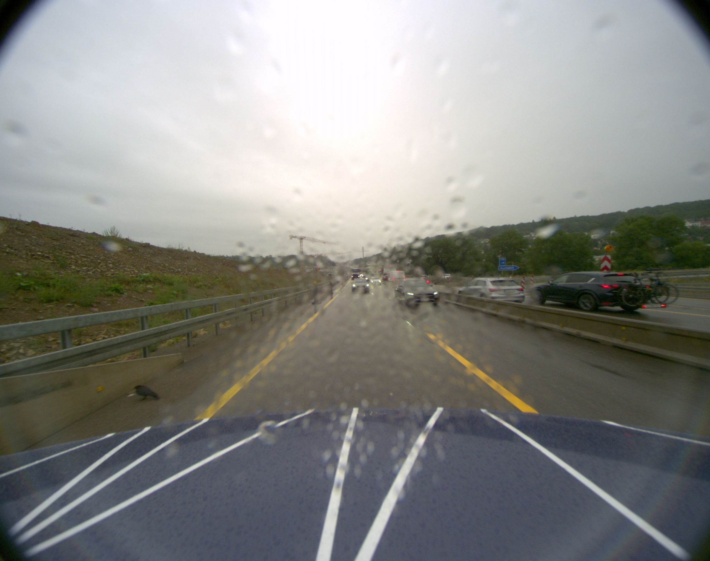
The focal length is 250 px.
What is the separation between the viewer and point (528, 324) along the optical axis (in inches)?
299

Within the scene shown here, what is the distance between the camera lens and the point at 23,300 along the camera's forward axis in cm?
746

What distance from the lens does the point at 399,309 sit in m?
13.0

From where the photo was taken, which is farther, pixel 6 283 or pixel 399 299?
pixel 399 299

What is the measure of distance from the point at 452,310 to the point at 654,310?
21.0ft

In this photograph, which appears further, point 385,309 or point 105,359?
point 385,309

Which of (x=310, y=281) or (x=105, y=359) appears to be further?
(x=310, y=281)

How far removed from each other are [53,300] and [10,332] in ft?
6.30

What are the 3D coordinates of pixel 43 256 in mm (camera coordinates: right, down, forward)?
(-12387, -1064, 9867)

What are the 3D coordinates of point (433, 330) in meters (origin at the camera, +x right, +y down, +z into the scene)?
(2.38, 1.47, 7.74)

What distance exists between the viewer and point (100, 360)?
384 centimetres

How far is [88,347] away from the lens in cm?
649

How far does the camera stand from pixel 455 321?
910 centimetres

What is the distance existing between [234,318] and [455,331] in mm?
6969

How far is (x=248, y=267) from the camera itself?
105ft

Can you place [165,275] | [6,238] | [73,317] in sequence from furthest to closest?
[165,275] → [6,238] → [73,317]

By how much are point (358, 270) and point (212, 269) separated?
187 ft

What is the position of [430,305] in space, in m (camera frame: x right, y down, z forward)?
(4.20, 1.27, 14.06)

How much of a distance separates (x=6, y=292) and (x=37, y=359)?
3.22 meters

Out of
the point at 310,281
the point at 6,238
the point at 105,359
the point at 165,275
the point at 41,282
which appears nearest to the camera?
the point at 105,359

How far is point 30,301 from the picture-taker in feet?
24.5

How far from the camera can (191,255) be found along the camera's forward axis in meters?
21.3

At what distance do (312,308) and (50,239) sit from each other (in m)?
12.1
